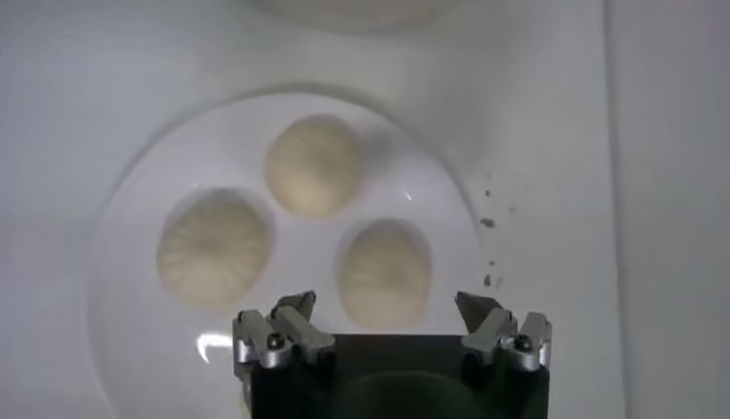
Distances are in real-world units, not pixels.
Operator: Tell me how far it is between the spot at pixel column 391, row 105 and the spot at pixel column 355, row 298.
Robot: That's roughly 0.174 m.
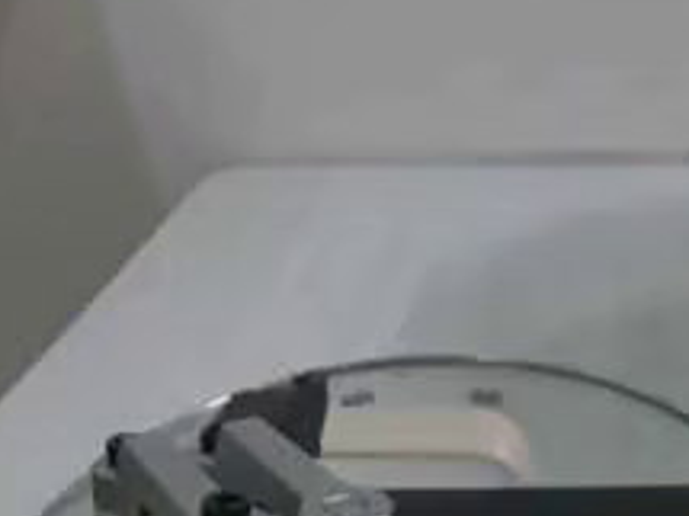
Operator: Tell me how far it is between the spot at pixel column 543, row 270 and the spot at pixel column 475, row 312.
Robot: That's roughly 0.054 m.
